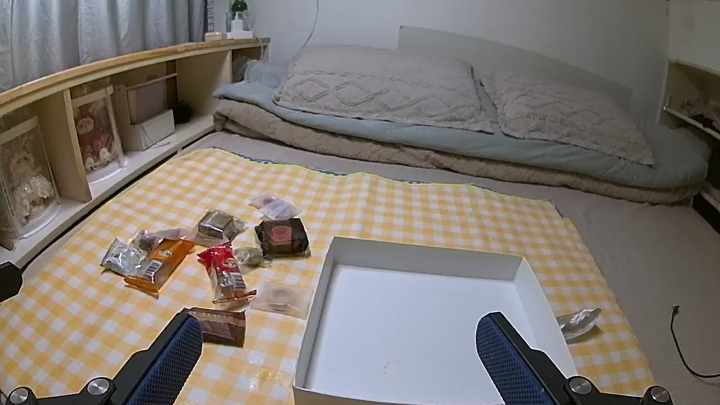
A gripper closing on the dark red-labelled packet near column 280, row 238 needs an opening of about 79 mm.
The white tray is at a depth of 368 mm.
